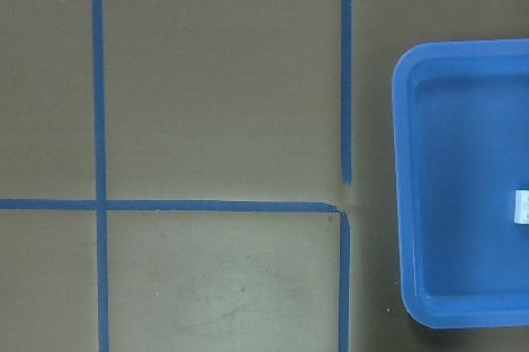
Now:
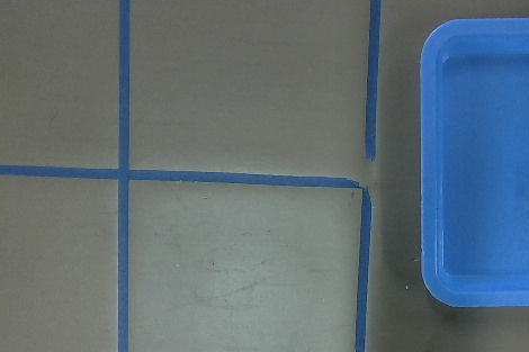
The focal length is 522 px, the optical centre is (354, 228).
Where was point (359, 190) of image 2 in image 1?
[337, 214]
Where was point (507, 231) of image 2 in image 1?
[486, 251]
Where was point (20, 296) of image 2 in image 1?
[0, 330]
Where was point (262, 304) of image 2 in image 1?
[243, 331]
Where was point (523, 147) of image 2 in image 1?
[499, 167]
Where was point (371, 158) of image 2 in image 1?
[348, 181]
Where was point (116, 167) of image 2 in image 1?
[93, 198]
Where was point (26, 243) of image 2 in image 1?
[5, 276]
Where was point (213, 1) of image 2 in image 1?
[186, 32]
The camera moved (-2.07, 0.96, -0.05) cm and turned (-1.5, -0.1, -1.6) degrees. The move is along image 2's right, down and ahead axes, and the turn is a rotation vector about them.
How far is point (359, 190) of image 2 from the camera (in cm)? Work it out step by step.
Match in image 1: (337, 214)
Lens distortion: small
Corrected for the turn = (337, 214) rotated by (1.5, 0.1, 1.6) degrees = (338, 200)
Disparity in x = 338 - 359 = -21 px
Pixels from centre = 338 - 354 = -16 px
Depth = (focal length × move right - pixels from centre × move ahead) / disparity = (522 × (-2.07) - (-16) × (-0.05)) / (-21) = (-1080.54 - 0.8) / (-21) = -1081.34 / (-21) = 51.5 cm
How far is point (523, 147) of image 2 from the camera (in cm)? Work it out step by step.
Match in image 1: (499, 167)
Lens distortion: small
Corrected for the turn = (499, 167) rotated by (1.5, 0.1, 1.6) degrees = (502, 157)
Disparity in x = 502 - 523 = -21 px
Pixels from centre = 502 - 354 = 148 px
Depth = (focal length × move right - pixels from centre × move ahead) / disparity = (522 × (-2.07) - 148 × (-0.05)) / (-21) = (-1080.54 - (-7.4)) / (-21) = -1073.14 / (-21) = 51.1 cm
